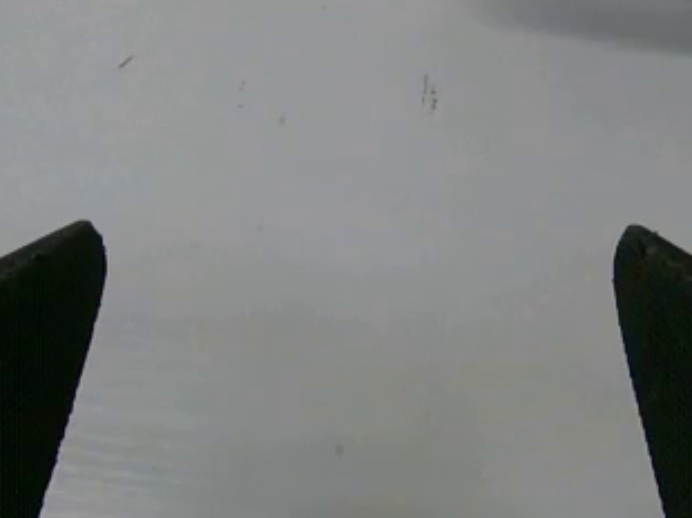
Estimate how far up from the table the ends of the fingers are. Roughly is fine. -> I'd estimate 13cm.
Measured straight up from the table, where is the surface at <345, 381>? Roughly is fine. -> It's 0cm up.
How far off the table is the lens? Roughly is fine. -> The camera is at 26cm.
